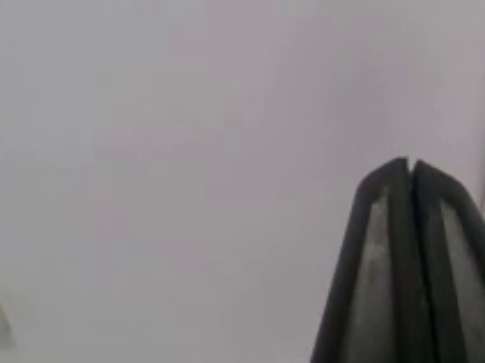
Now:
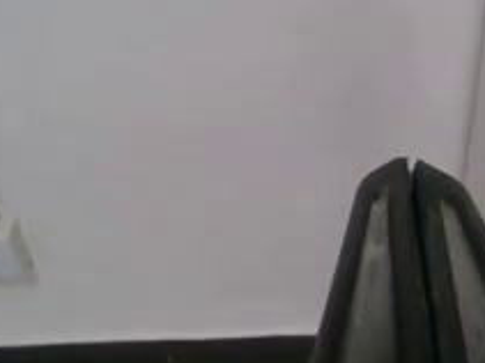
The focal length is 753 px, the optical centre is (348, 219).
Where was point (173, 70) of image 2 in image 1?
[157, 129]
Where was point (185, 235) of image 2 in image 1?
[173, 298]
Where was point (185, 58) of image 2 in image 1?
[170, 117]
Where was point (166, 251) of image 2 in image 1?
[153, 315]
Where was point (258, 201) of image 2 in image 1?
[252, 263]
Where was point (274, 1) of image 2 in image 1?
[269, 56]
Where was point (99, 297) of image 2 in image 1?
[82, 361]
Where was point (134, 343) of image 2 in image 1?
out of view
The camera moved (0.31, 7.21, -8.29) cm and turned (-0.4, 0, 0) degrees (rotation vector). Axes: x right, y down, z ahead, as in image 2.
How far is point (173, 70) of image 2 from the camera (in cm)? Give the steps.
Match in image 1: (157, 129)
Lens distortion: small
Corrected for the turn = (157, 129) rotated by (0.4, 0, 0) degrees = (157, 124)
Disparity in y = 124 - 70 = 54 px
Pixels from centre = 124 - 219 = -95 px
Depth = (focal length * move down - pixels from centre * move ahead) / disparity = (753 * 7.21 - (-95) * (-8.29)) / 54 = (5429.13 - 787.55) / 54 = 4641.58 / 54 = 86.0 cm
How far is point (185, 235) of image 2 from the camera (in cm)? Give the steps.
Match in image 1: (173, 298)
Lens distortion: small
Corrected for the turn = (173, 298) rotated by (0.4, 0, 0) degrees = (173, 293)
Disparity in y = 293 - 235 = 58 px
Pixels from centre = 293 - 219 = 74 px
Depth = (focal length * move down - pixels from centre * move ahead) / disparity = (753 * 7.21 - 74 * (-8.29)) / 58 = (5429.13 - (-613.46)) / 58 = 6042.59 / 58 = 104.2 cm
